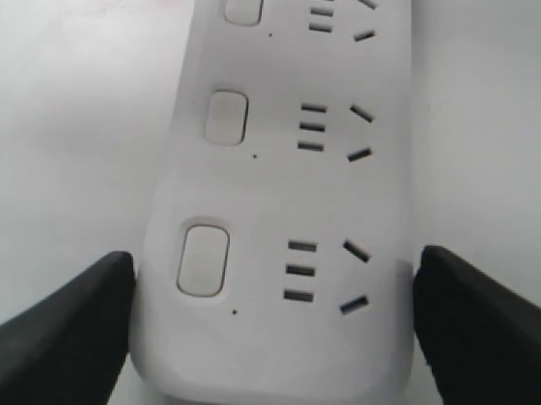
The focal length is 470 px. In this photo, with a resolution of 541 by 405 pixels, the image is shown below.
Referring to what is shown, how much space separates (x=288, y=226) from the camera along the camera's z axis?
0.382 feet

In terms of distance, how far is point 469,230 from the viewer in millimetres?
161

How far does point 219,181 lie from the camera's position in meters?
0.12

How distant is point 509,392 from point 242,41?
4.24 inches

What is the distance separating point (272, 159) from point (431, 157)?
74 millimetres

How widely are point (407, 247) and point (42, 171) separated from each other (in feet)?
0.38

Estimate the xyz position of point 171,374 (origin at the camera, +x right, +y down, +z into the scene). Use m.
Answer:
(-0.019, 0.033, 0.094)

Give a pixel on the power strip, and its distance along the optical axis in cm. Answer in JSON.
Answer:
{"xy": [283, 187], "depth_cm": 12.0}

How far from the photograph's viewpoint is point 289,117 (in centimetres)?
12.6

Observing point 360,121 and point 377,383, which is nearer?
point 377,383

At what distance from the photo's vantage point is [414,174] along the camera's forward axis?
0.17m

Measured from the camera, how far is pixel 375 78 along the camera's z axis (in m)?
0.13

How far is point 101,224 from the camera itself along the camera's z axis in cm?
15.2

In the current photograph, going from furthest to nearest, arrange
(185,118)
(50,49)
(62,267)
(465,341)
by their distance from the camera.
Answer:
(50,49) → (62,267) → (185,118) → (465,341)

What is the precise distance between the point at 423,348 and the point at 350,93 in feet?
0.26

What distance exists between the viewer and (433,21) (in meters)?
0.19

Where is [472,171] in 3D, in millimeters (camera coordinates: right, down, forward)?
(71, -11, 169)

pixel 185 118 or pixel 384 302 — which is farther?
pixel 185 118
